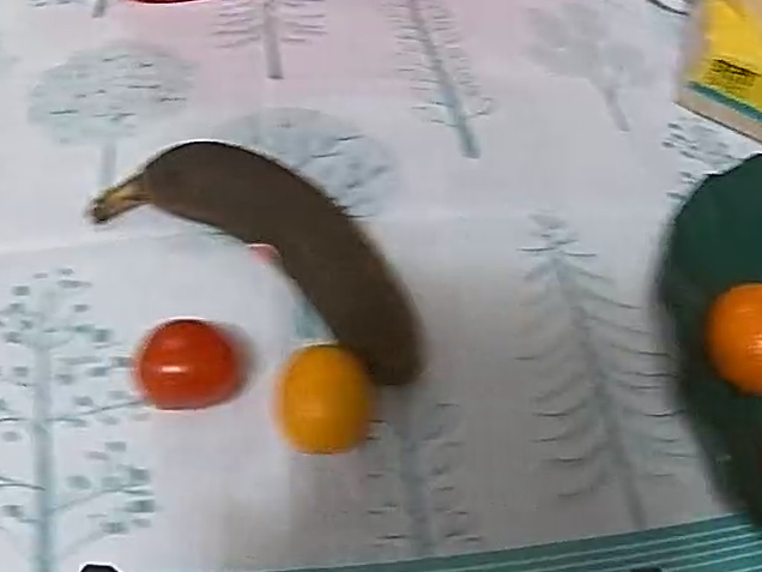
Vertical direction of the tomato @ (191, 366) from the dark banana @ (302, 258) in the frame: down
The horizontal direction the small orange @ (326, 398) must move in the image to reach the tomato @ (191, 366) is left.
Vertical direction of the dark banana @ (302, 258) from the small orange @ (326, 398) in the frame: up
